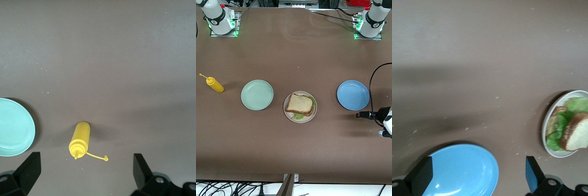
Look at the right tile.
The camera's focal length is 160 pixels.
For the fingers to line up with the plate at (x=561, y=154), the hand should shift 0.217 metres to the right.
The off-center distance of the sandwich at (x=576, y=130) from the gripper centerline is 0.208 metres to the right.
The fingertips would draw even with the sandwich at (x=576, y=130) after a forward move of 0.193 metres.
